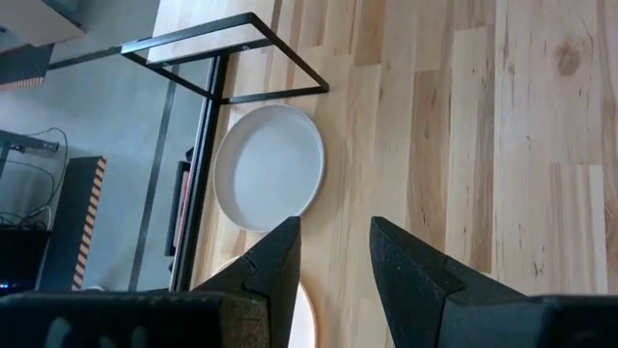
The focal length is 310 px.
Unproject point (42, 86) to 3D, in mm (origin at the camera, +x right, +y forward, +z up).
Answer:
(-2571, 2969, 865)

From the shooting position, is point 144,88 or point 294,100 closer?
point 294,100

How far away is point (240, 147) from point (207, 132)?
0.247ft

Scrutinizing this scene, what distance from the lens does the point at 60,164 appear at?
252.5 cm

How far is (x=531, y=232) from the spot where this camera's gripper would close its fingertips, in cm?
28.7

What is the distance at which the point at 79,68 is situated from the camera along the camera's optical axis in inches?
107.19

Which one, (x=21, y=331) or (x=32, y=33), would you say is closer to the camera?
(x=21, y=331)

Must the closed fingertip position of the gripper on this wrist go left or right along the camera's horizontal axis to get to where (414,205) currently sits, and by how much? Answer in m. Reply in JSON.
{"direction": "right", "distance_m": 0.110}

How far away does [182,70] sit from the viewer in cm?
202.7

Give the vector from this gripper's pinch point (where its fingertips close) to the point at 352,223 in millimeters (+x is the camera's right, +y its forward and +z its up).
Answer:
(42, 280, -39)

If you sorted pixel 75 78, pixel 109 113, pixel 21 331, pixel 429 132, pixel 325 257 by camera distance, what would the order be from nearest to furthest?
pixel 21 331 → pixel 429 132 → pixel 325 257 → pixel 109 113 → pixel 75 78

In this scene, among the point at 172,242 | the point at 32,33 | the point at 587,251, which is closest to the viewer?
the point at 587,251

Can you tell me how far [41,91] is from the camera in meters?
2.965

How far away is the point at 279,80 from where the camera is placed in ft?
1.604

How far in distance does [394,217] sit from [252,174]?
0.724 feet

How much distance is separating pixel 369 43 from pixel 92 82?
291.9 cm

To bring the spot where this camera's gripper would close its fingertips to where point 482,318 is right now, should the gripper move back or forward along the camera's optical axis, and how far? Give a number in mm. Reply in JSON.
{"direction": "back", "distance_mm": 61}

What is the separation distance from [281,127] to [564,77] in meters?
0.340

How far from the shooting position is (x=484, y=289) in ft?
0.195

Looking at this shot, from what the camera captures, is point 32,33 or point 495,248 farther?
point 32,33

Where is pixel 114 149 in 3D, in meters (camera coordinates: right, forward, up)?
(-1.406, 2.221, 0.195)

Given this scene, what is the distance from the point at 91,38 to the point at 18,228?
1.681 metres

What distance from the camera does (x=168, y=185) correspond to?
1869 millimetres

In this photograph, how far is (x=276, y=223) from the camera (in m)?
0.436

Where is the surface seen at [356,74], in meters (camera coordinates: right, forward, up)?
(0.063, 0.429, 0.140)

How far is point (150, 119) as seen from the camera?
2092mm

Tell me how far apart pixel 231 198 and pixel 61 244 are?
2.524 meters
